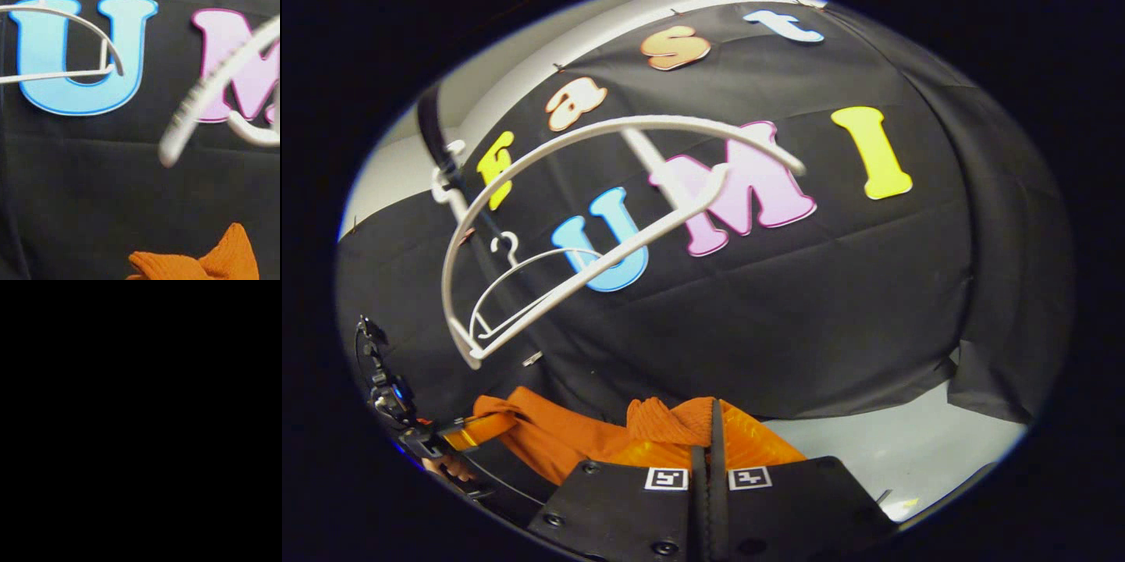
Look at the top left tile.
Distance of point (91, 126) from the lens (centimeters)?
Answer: Seen from the camera, point (91, 126) lies at a depth of 66.7 centimeters.
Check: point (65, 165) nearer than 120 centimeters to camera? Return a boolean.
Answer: True
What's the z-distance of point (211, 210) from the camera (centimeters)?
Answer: The camera is separated from point (211, 210) by 73.2 centimeters.
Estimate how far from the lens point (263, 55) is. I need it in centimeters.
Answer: In this image, the depth of point (263, 55) is roughly 61.8 centimeters.
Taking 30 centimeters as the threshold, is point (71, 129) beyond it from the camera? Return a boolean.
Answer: True
